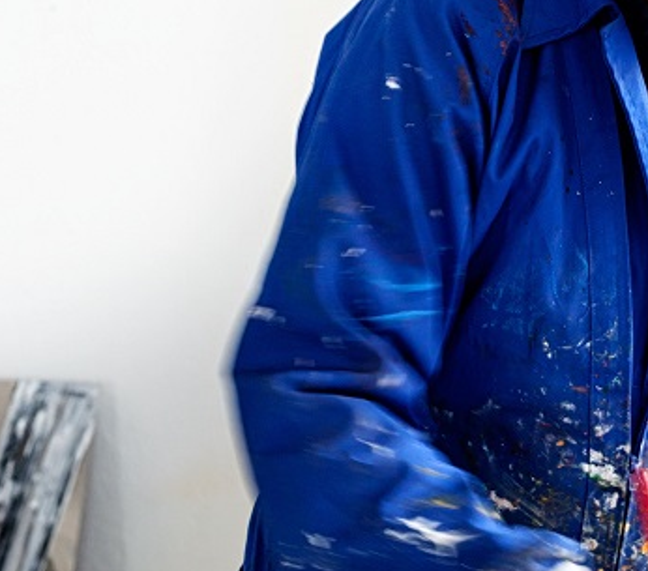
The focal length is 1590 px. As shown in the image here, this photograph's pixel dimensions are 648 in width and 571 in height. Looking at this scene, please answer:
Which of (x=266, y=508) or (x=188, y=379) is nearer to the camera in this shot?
(x=266, y=508)

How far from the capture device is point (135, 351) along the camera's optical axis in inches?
166

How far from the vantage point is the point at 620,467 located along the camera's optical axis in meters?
1.39

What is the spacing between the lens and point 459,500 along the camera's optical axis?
4.02 ft

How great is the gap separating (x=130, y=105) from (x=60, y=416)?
0.82m

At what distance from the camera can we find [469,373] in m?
1.38

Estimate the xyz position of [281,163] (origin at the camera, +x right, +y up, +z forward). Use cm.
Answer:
(-11, 31, 404)

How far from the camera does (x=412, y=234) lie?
1.27m

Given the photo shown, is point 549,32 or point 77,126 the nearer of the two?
point 549,32

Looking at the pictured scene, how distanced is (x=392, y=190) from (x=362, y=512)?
0.25 m

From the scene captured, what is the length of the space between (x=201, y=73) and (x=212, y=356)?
727 millimetres

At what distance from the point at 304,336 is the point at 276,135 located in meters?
2.80

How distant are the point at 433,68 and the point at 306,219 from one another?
162 mm

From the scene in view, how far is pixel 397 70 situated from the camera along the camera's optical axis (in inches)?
50.6

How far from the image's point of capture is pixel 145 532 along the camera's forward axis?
14.0 ft

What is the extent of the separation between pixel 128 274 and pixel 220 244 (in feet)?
0.87

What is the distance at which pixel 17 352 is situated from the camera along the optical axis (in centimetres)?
431

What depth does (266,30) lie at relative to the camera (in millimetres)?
4006

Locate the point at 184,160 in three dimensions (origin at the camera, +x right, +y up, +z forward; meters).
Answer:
(-0.35, 0.32, 4.11)

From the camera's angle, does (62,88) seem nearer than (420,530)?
No

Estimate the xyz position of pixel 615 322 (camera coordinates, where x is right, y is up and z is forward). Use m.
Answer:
(0.25, -0.03, 1.35)
